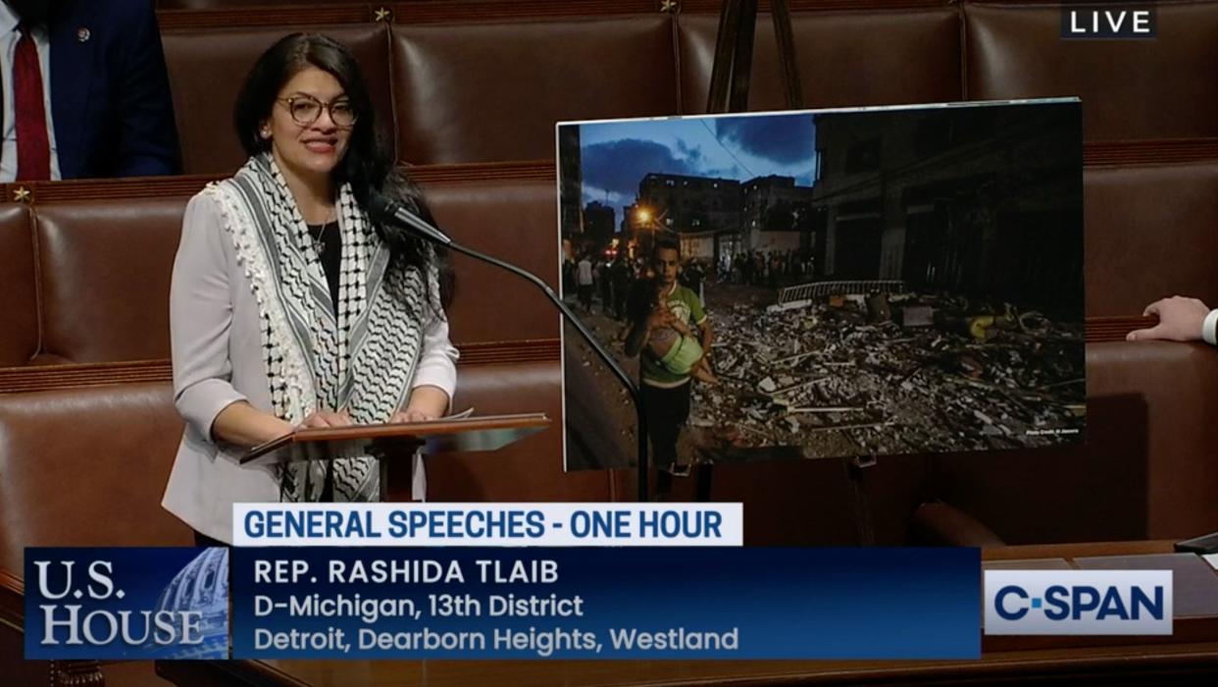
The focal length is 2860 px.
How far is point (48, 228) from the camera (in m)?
5.079
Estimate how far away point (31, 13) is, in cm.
546.4
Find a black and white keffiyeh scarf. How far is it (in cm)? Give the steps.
Pixel: (311, 324)
Opposite edges: (267, 154), (377, 498)
Size in the image = √((377 - 267)² + (498 - 154)²) = 361 px
True size ≈ 57.7 cm
Distance = focal length × true size / size in the image = 2860 × 57.7 / 361 = 457.1 cm
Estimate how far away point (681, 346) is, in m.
4.406
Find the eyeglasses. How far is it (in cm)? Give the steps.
Pixel: (315, 107)
Opposite edges: (276, 100), (358, 116)
Size in the image = √((358 - 276)² + (116 - 100)²) = 84 px
True size ≈ 13.5 cm
Distance = focal length × true size / size in the image = 2860 × 13.5 / 84 = 459.6 cm
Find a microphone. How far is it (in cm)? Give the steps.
Pixel: (432, 233)
Opposite edges: (372, 191), (647, 435)
Size in the image = √((647 - 372)² + (435 - 191)²) = 368 px
True size ≈ 53.8 cm
Distance = focal length × true size / size in the image = 2860 × 53.8 / 368 = 418.1 cm
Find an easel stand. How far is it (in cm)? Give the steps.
Pixel: (860, 498)
Opposite edges: (855, 455), (866, 545)
Size in the image = √((866 - 855)² + (545 - 455)²) = 91 px
True size ≈ 14.7 cm
Distance = focal length × true size / size in the image = 2860 × 14.7 / 91 = 462.0 cm
